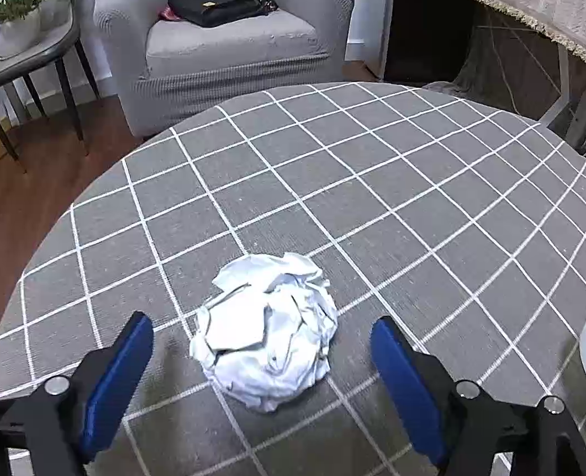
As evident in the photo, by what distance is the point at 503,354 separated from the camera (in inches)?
5.11

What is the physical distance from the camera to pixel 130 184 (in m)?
0.190

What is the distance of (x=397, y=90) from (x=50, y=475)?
0.323 meters

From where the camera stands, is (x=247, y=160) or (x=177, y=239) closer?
(x=177, y=239)

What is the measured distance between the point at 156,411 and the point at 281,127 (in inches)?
7.52

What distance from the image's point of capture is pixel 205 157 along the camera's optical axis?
20.6 cm

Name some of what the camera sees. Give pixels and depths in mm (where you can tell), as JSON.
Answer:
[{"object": "grey armchair", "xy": [224, 28], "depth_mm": 828}, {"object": "cloth-covered counter", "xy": [566, 6]}, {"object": "round grey checked table", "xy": [373, 172], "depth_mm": 202}, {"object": "crumpled foil ball", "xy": [268, 338], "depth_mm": 100}]

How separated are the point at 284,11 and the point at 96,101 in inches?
37.34

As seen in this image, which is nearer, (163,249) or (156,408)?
(156,408)

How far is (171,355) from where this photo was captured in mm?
129

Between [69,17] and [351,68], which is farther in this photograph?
[351,68]

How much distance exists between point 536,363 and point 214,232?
0.584 ft

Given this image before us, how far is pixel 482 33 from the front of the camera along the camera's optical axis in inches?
45.85

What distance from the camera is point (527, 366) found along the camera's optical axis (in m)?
0.125

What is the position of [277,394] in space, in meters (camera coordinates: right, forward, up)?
(-0.004, 0.102, -0.051)

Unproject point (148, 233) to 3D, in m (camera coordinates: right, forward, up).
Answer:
(-0.076, 0.168, 0.002)

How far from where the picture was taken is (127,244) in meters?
0.163

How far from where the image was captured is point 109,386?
7.4 centimetres
